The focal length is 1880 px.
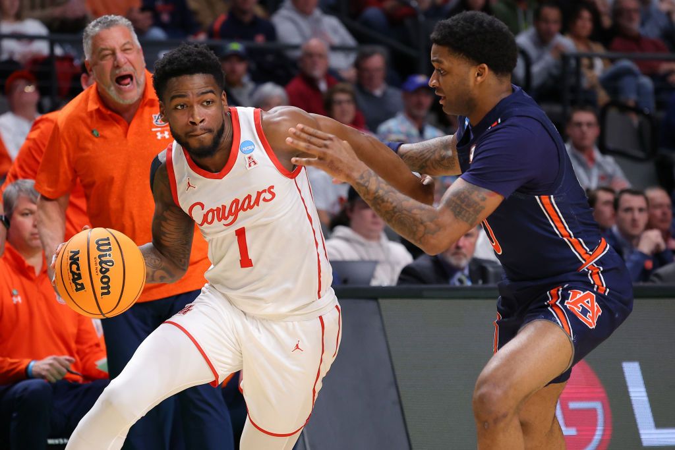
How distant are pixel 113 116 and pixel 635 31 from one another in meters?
15.0

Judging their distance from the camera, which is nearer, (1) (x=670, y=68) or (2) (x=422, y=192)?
(2) (x=422, y=192)

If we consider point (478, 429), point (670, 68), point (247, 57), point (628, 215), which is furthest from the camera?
point (670, 68)

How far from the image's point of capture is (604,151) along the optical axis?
20453mm

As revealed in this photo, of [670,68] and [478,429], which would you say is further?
[670,68]

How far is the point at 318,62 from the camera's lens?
19.1 metres

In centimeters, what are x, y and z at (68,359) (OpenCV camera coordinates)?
(-153, 77, 1070)

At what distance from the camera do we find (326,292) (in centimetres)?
847

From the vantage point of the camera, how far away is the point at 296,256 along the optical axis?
26.9 ft

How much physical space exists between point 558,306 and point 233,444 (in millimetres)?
2233

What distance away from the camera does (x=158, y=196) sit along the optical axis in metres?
8.60

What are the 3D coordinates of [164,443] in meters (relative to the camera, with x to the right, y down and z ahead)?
(-0.91, 1.16, 9.92)

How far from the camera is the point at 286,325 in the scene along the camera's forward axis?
26.7 feet

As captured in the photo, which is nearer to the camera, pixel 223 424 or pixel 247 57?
pixel 223 424

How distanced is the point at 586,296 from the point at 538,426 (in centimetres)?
77

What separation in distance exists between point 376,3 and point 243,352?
16.4 metres

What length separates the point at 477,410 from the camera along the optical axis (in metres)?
7.62

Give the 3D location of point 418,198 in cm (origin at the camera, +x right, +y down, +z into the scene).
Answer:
(38, -12, 884)

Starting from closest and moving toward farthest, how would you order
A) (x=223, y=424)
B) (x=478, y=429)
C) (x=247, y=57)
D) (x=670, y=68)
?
(x=478, y=429) < (x=223, y=424) < (x=247, y=57) < (x=670, y=68)

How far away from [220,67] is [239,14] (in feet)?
40.6

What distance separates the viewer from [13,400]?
1014 cm

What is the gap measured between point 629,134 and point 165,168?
13.4m

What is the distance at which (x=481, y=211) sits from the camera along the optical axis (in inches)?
305
